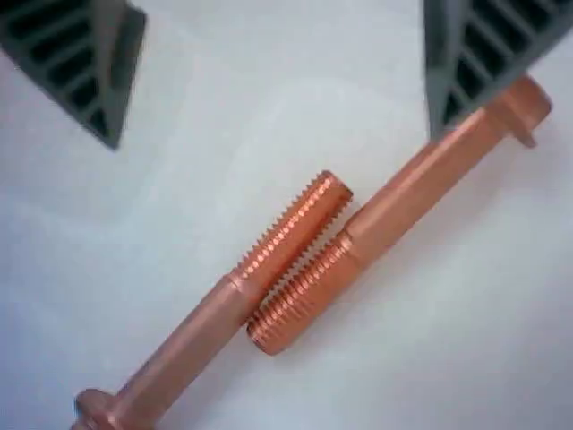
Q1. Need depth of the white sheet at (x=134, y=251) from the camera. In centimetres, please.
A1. 19

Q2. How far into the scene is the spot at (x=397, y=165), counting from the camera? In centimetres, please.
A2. 21

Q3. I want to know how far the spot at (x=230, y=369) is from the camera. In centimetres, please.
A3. 20

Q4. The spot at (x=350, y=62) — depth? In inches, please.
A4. 8

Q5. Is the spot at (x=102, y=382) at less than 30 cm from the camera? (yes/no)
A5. Yes

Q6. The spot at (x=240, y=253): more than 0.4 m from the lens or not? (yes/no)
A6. No

